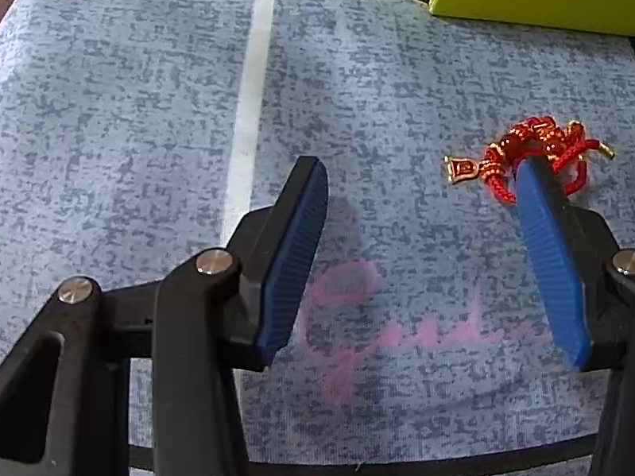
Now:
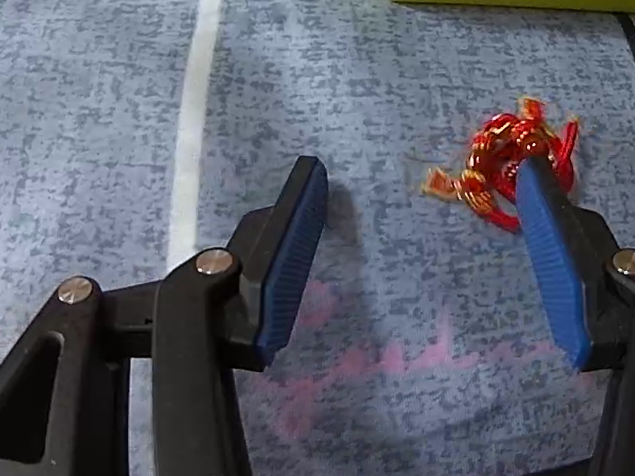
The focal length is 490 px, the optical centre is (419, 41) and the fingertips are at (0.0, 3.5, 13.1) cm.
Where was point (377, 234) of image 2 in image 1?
[417, 219]
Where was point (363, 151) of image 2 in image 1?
[405, 146]
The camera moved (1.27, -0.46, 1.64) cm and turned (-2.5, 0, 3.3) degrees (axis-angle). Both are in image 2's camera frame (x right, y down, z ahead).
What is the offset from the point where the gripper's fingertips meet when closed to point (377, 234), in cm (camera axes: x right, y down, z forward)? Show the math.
Match in image 1: (417, 219)
Lens distortion: small
Corrected for the turn = (417, 219) rotated by (2.5, 0, -3.3) degrees = (427, 195)
Parallax in x = 427 - 377 = 50 px
Pixels from centre = 427 - 419 = 8 px
Depth = (focal length × move right - pixels from centre × move ahead) / parallax = (490 × 1.27 - 8 × 1.64) / 50 = (622.3 - 13.12) / 50 = 609.18 / 50 = 12.2 cm
Right of the camera ≈ -1.1 cm
Down from the camera ≈ 5.1 cm
Offset = (right, down, depth) - fingertips = (-1.1, 5.1, 12.2) - (0.0, 3.5, 13.1) = (-1.1, 1.6, -0.9) cm
Would the fingertips close on that exact spot? maybe
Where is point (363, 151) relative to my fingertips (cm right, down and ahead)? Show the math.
Match in image 1: (405, 146)
Lens distortion: small
Corrected for the turn = (405, 146) rotated by (2.5, 0, -3.3) degrees = (411, 124)
Parallax in x = 411 - 363 = 48 px
Pixels from centre = 411 - 419 = -8 px
Depth = (focal length × move right - pixels from centre × move ahead) / parallax = (490 × 1.27 - (-8) × 1.64) / 48 = (622.3 - (-13.12)) / 48 = 635.42 / 48 = 13.2 cm
Right of the camera = (x - centre x) × depth / focal length = (363 - 419) × 13.2 / 490 = -1.5 cm
Down from the camera = (y - centre y) × depth / focal length = (151 - 41) × 13.2 / 490 = 3.0 cm
Offset = (right, down, depth) - fingertips = (-1.5, 3.0, 13.2) - (0.0, 3.5, 13.1) = (-1.5, -0.5, 0.1) cm
Would the fingertips close on that exact spot? yes
